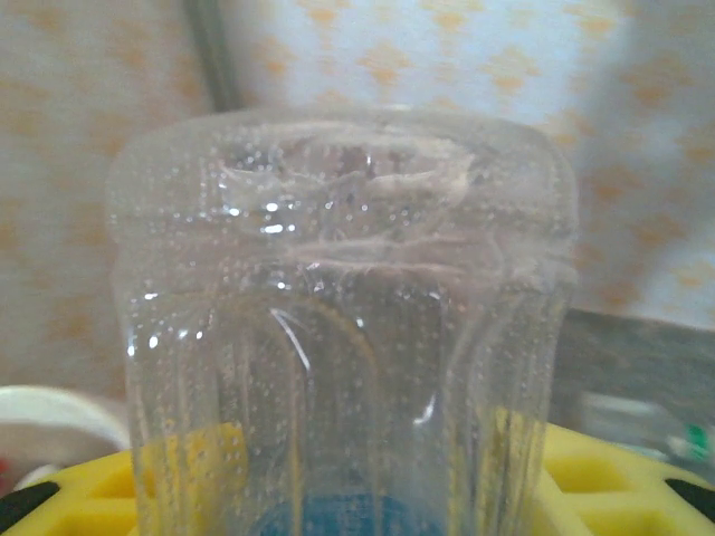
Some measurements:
- Which is closer to the camera if you compare pixel (657, 82) and pixel (123, 355)?
- Pretty sure it's pixel (657, 82).
- Which is closer to the camera if you compare pixel (594, 209) and pixel (105, 247)?
- Pretty sure it's pixel (105, 247).
- distance from camera to pixel (192, 31)? Answer in metres.
- Estimated at 0.521 m.
- how far away is pixel (634, 431) from the camera in this shot
Answer in metres.
- It's 0.496 m away.
- Guess how far pixel (332, 95) is from the lens. Answer in metres.
- Roughly 0.564 m.
- Could you work out the distance between pixel (657, 82) and pixel (594, 209)? Answer in metres.
- About 0.164 m.
